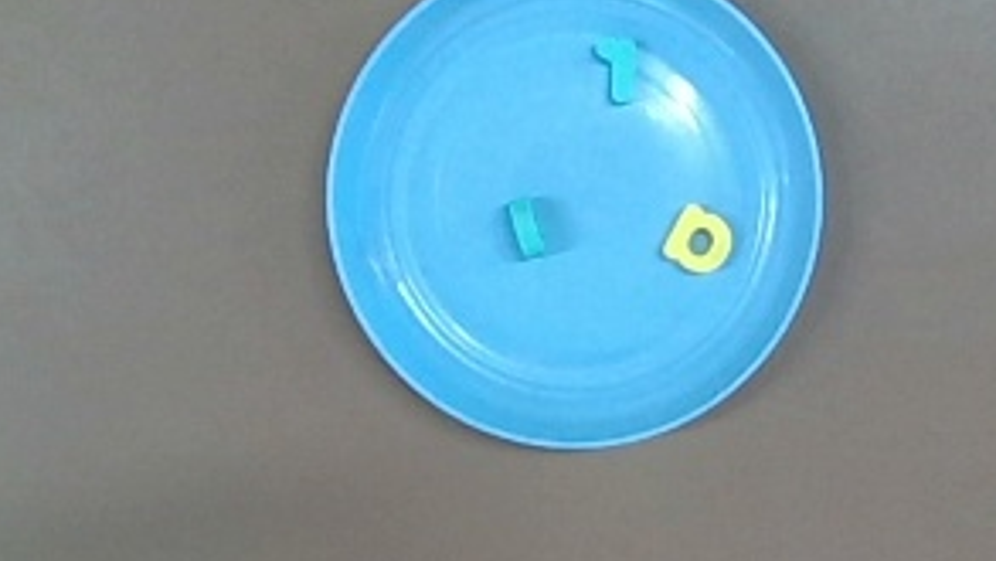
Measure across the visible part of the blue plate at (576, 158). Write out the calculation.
Actual size ≈ 19.7 cm
Edges: (328, 198), (820, 198)
Size in the image = 820 - 328 = 492 px
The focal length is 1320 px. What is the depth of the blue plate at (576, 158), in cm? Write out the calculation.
Depth = focal length × actual size / size in the image = 1320 × 19.7 / 492 = 52.9 cm
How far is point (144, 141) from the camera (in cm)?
54.8
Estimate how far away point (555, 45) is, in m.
0.535
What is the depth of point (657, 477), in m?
0.566
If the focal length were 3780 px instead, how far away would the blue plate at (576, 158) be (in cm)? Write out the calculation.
Depth = focal length × actual size / size in the image = 3780 × 19.7 / 492 = 151.4 cm
